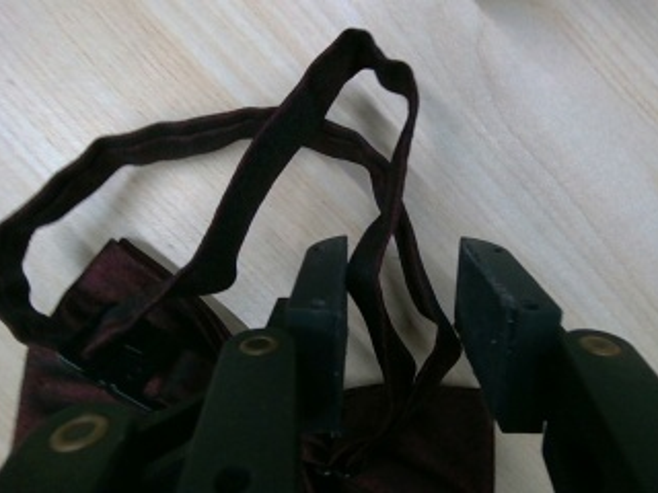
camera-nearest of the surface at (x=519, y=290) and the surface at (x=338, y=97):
The surface at (x=519, y=290)
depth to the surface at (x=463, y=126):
120 mm
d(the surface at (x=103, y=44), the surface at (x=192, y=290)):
77 mm
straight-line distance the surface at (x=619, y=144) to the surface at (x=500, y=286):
73 mm
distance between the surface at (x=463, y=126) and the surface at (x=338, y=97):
35 mm
